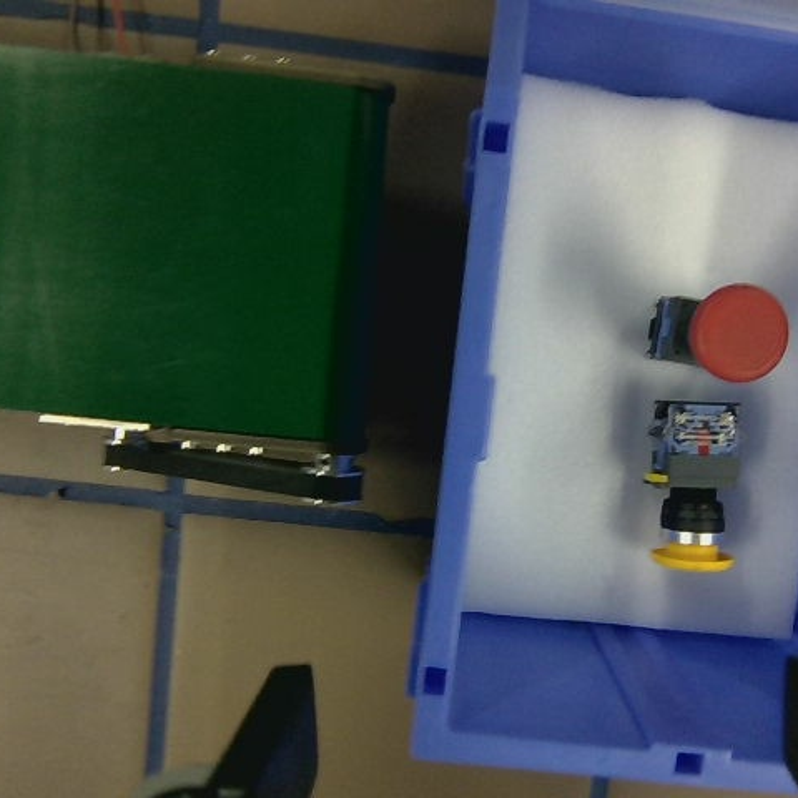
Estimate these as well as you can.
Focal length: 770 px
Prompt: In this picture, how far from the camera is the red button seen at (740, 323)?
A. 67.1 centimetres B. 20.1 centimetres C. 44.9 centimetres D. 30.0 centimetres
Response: D

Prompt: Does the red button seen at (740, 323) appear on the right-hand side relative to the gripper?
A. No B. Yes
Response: B

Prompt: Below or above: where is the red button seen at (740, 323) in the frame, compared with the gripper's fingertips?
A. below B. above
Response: B

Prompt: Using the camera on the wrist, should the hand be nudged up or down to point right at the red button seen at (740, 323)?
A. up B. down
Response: A

